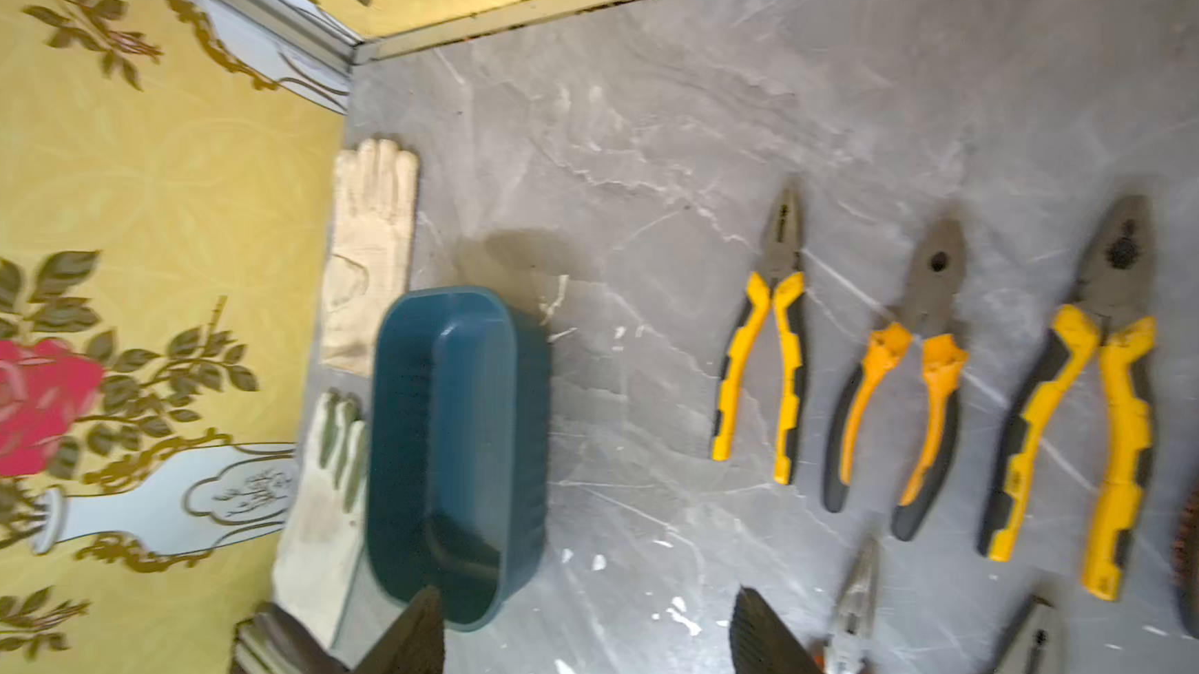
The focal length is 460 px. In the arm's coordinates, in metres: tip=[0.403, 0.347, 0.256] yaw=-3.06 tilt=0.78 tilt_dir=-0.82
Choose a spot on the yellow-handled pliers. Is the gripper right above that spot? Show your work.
Yellow-handled pliers: at (1102, 317)
Going straight down, the gripper lands at: (774, 481)
Error right in the image ≈ 0.150 m
Error up in the image ≈ 0.082 m
Image right, in the arm's axes = (cos(yaw), sin(yaw)) = (cos(-3.06), sin(-3.06)) = (-0.997, -0.082)
Image up, in the arm's axes = (-sin(yaw), cos(yaw)) = (0.082, -0.997)
Move = error right × image right + error up × image up = 0.150 × (-0.997, -0.082) + 0.082 × (0.082, -0.997) = (-0.143, -0.094) m
Goal = tip + move = (0.403, 0.347) + (-0.143, -0.094) = (0.260, 0.253) m
Length of the move = √((-0.143)² + (-0.094)²) = 0.171 m
Lined up (within 0.02 m)? 0.171 ≥ 0.02, so no
